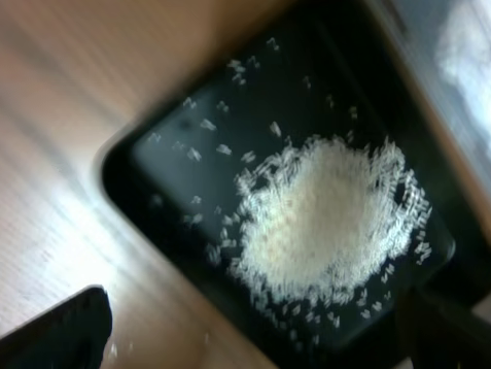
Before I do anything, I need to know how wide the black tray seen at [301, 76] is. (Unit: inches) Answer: About 8.5 in.
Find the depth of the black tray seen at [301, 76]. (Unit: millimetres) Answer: Roughly 238 mm from the viewpoint.
